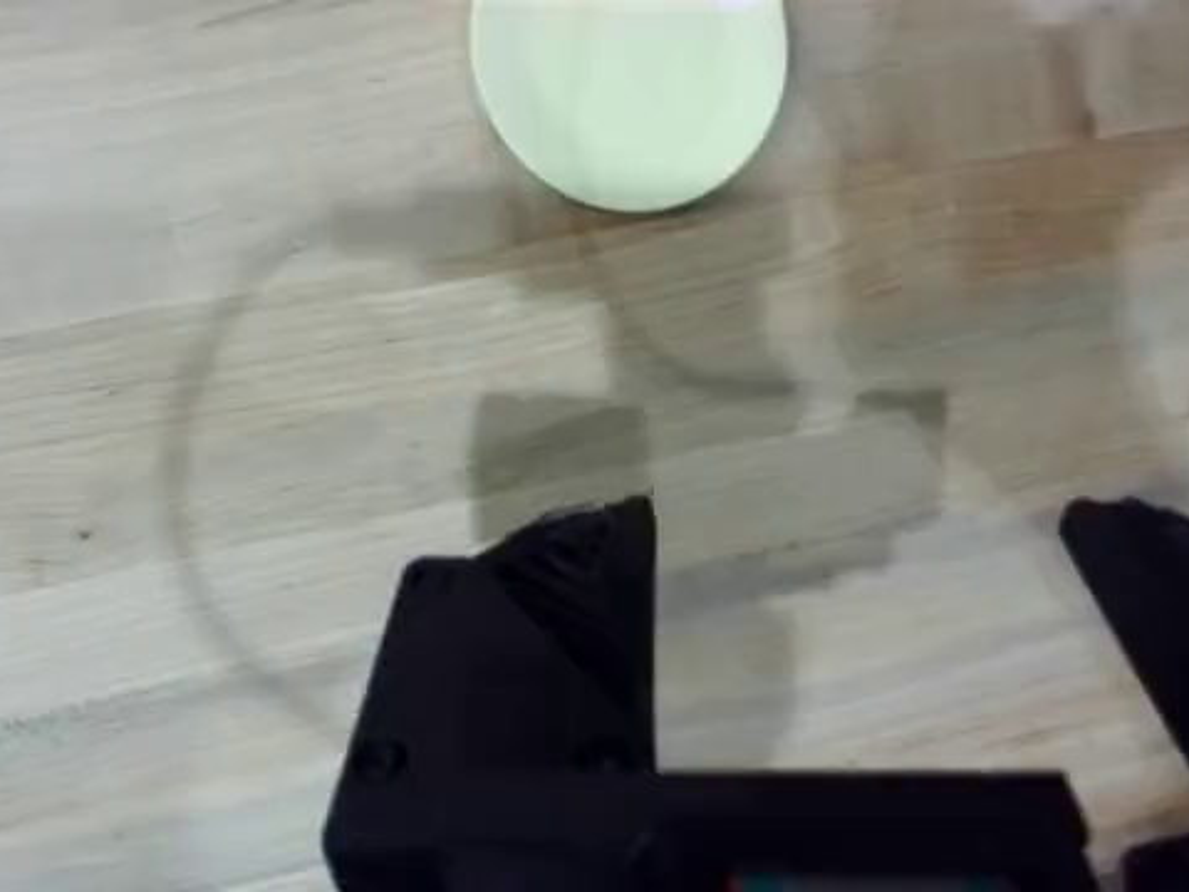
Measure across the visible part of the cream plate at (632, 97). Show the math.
Physical span ≈ 11.1 cm
Opposite edges: (479, 106), (781, 106)
Span in pixels = 781 − 479 = 302 px
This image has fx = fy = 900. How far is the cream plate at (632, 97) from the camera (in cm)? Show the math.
Distance from the camera = focal length × physical span / span in pixels = 900 × 11.1 / 302 = 33.1 cm
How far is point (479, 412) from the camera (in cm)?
34.9
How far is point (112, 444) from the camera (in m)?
0.33
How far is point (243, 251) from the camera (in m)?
0.33
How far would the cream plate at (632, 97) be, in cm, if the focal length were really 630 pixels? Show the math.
Distance from the camera = focal length × physical span / span in pixels = 630 × 11.1 / 302 = 23.2 cm
